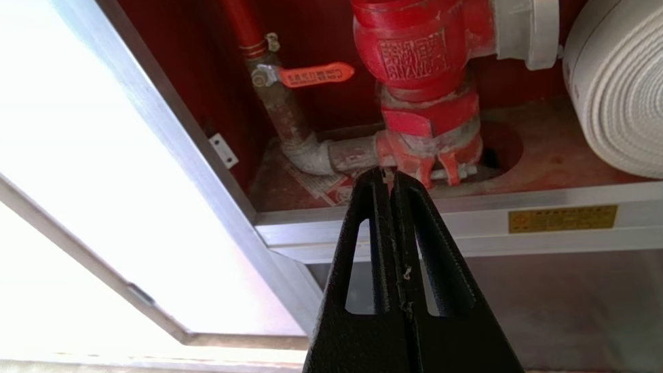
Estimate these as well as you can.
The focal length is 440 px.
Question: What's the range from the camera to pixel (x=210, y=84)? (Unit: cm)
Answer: 46.1 cm

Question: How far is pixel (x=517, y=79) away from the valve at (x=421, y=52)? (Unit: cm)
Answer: 19.5 cm

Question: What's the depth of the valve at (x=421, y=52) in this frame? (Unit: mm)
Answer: 342 mm

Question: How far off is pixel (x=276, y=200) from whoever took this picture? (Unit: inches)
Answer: 20.6 in

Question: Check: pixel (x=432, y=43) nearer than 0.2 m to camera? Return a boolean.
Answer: False

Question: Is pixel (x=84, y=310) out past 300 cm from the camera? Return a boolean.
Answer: False

